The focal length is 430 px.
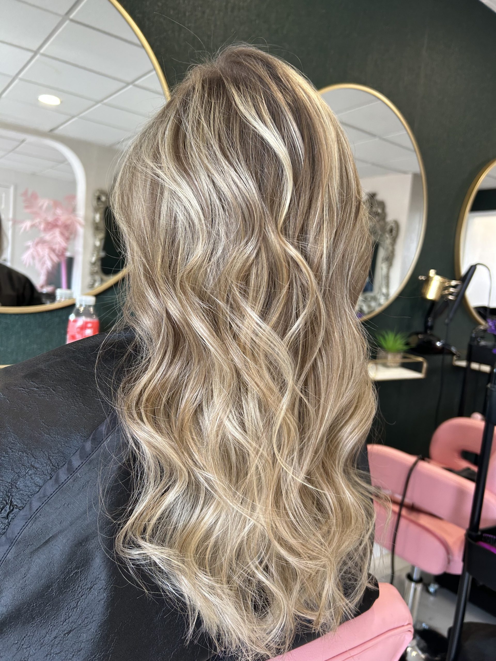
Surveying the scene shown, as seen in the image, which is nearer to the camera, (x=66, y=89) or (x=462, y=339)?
(x=66, y=89)

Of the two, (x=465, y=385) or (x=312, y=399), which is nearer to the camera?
(x=312, y=399)

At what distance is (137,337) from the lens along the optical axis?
1.85 ft

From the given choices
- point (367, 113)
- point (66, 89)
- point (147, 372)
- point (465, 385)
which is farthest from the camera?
point (465, 385)

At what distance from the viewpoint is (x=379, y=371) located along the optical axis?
1.97 m

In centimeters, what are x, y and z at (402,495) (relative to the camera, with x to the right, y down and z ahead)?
(43, 45, 118)

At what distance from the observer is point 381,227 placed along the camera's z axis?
2098 millimetres

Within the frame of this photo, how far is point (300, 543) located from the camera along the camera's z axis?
596 mm

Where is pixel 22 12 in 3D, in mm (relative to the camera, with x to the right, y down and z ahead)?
(-579, -818, 1108)

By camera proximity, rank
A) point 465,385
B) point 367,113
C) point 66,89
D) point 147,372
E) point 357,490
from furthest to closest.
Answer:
point 465,385, point 367,113, point 66,89, point 357,490, point 147,372

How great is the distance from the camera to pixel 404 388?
2.26 metres

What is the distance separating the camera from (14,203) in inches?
46.9

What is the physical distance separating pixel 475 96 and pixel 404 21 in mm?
668

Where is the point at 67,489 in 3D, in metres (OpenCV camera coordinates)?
(-0.20, 0.18, 0.48)

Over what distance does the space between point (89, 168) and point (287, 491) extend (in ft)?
3.68

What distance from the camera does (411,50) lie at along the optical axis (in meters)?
2.01

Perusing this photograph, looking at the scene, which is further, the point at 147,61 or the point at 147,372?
the point at 147,61

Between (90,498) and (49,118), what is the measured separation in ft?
3.71

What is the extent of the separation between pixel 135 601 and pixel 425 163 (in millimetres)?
2303

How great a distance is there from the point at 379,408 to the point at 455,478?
1.05m

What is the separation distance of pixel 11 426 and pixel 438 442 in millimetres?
1356

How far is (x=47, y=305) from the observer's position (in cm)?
131

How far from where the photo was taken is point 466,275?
2064mm
